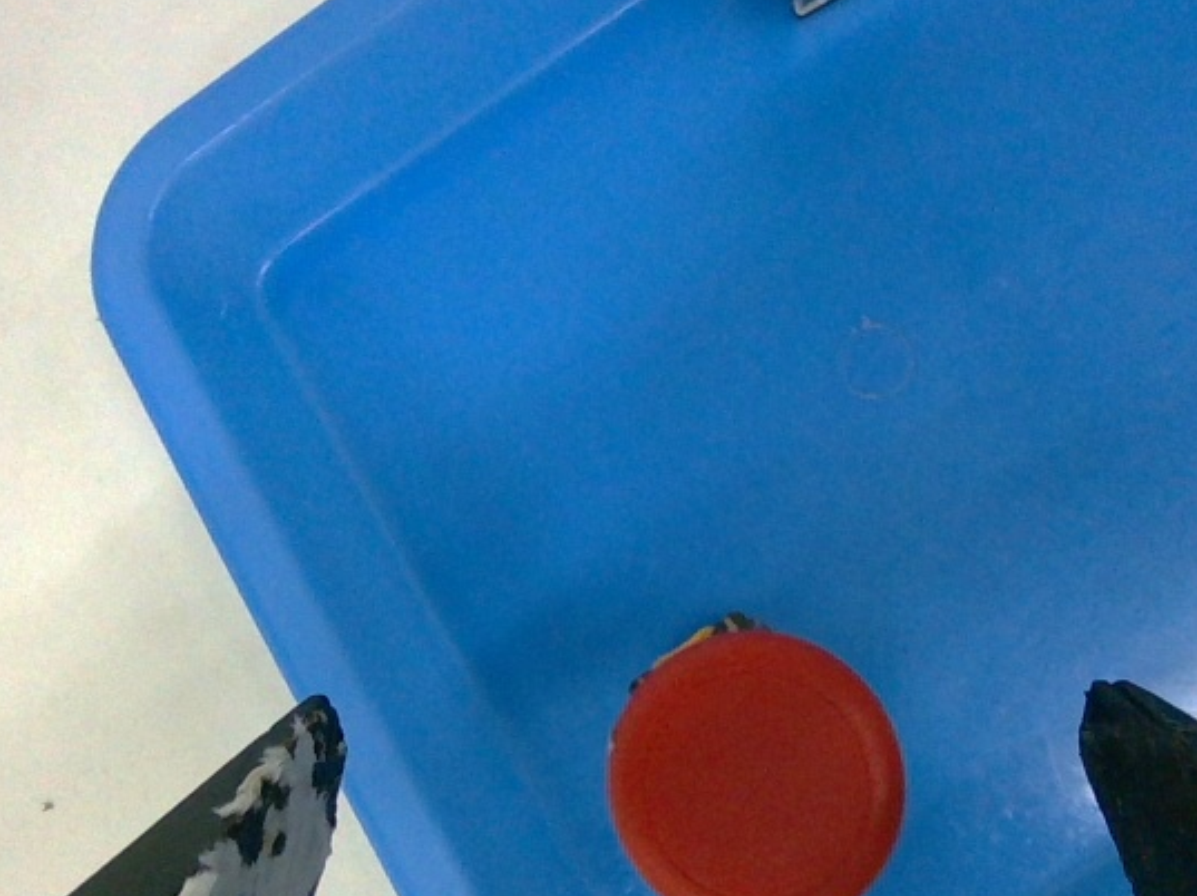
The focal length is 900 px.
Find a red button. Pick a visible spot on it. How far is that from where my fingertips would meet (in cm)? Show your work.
Where the fingertips would meet: at (719, 723), depth: about 10.0 cm
Red button: at (756, 761), depth: about 11.5 cm
Forward = object depth - fingertip depth = 11.5 - 10.0 = 1.5 cm
Right of the fingertips: about 0.6 cm
Down from the fingertips: about 0.8 cm
Distance = sqrt(forward^2 + right^2 + down^2) = sqrt(1.5^2 + 0.6^2 + 0.8^2) = 1.8 cm
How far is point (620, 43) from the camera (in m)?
0.217
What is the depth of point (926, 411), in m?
0.195
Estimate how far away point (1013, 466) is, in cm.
19.0
